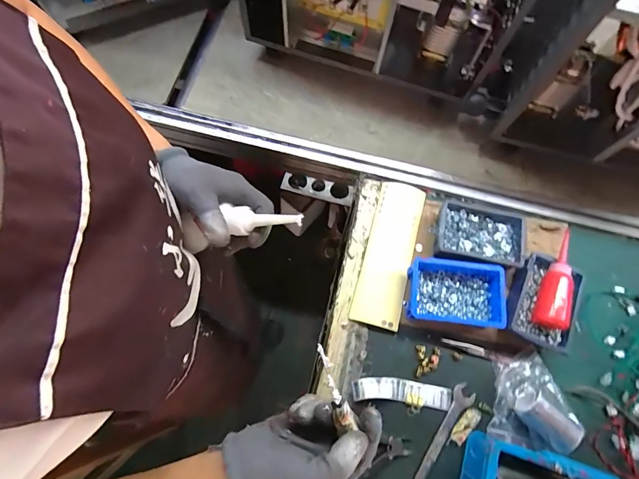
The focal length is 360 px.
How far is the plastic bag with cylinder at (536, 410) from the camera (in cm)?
54.8
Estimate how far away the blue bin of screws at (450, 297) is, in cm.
58.7
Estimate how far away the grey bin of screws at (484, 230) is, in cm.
62.1
